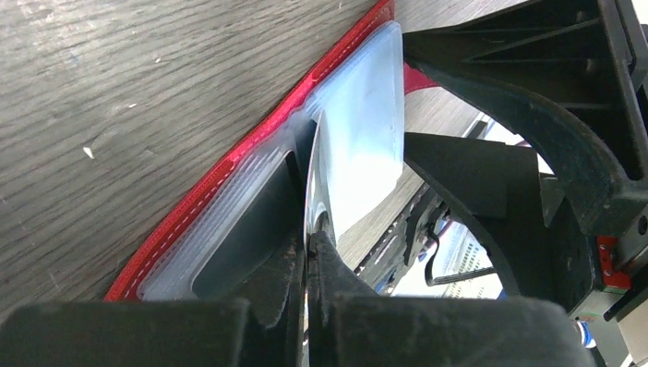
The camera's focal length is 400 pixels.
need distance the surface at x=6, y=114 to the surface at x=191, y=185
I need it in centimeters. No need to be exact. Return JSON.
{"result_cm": 5}
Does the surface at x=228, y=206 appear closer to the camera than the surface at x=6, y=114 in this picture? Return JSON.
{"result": false}
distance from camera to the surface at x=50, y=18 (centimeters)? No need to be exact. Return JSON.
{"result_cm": 7}
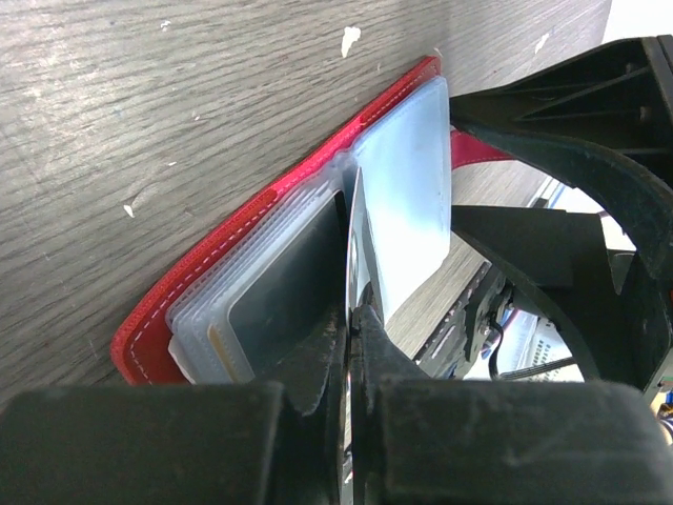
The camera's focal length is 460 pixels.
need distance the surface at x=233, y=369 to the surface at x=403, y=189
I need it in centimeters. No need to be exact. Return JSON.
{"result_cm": 9}
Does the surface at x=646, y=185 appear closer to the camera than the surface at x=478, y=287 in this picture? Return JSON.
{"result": true}
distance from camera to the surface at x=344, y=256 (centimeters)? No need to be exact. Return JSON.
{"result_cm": 15}
